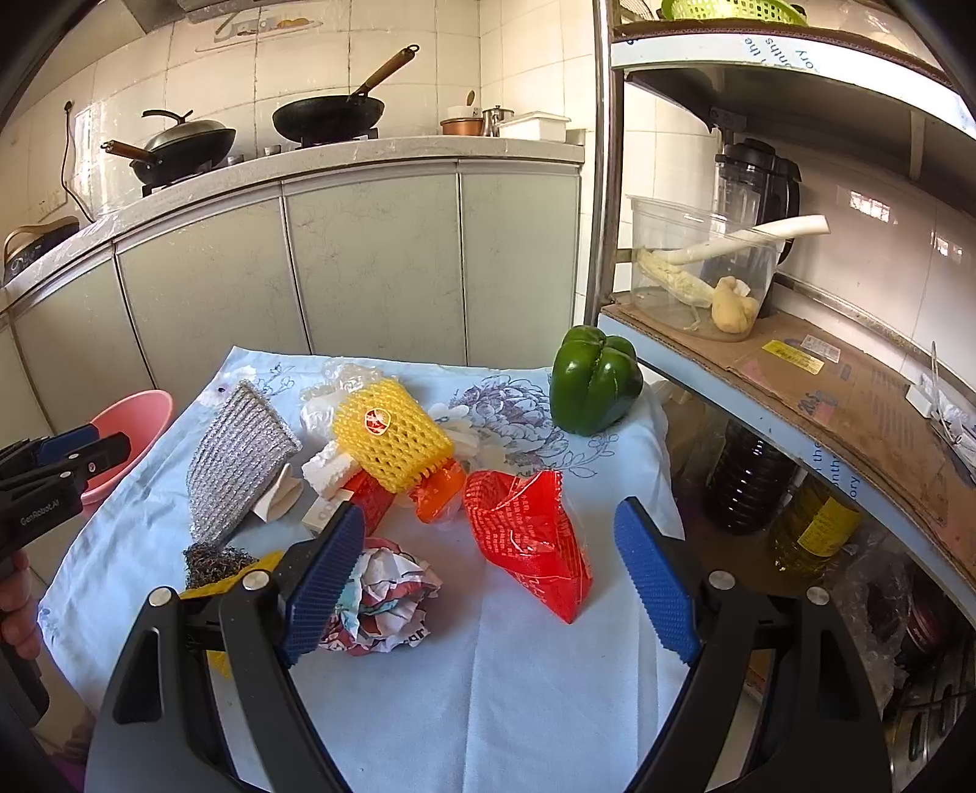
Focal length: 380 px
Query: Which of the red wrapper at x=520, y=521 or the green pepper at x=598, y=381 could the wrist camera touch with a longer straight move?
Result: The green pepper
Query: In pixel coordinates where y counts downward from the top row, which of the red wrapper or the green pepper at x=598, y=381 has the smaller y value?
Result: The green pepper
